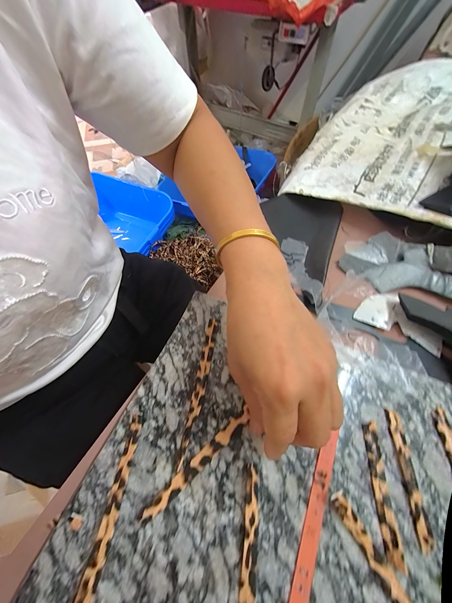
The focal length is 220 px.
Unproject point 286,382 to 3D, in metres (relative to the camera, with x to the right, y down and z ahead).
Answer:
(0.034, 0.045, 0.122)

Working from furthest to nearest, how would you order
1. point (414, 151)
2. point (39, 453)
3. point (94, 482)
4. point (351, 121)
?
1. point (351, 121)
2. point (414, 151)
3. point (39, 453)
4. point (94, 482)

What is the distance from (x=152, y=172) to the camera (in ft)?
3.840

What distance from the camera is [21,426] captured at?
28.2 cm

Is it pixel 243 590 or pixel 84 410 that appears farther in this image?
pixel 84 410

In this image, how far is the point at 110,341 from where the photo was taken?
1.060 ft

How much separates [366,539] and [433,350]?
18.8 cm

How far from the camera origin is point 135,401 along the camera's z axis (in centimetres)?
20.6

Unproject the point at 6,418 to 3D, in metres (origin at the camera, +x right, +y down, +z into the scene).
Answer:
(-0.274, 0.145, 0.276)

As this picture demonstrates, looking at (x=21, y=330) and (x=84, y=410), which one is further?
(x=84, y=410)

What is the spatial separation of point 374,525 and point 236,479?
105mm

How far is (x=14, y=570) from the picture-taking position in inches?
6.41

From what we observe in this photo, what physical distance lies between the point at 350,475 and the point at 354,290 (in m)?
0.189

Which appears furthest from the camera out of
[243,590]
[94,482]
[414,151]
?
[414,151]

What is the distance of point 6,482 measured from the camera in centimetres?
72.0

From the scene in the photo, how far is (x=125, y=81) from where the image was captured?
0.569ft

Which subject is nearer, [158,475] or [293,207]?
[158,475]

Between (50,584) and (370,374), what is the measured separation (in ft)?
0.964

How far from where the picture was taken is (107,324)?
12.22 inches

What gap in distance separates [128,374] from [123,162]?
1.774 meters

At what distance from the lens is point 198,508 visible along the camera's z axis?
169 millimetres

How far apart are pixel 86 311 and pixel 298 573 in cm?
29.7

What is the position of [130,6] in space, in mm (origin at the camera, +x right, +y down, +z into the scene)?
(-70, -217, 162)
